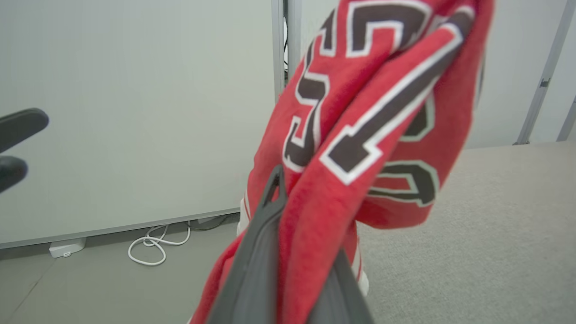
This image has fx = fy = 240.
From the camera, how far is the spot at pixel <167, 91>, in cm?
Roughly 63.4 centimetres.
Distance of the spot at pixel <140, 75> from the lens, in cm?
I'd say 60.1 centimetres.
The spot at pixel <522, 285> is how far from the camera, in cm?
That's 22.1 centimetres.
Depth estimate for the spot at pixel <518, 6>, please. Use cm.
72.5 centimetres from the camera.
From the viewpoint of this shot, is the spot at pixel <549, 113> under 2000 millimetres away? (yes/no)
Yes
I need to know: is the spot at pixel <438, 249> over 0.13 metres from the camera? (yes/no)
Yes
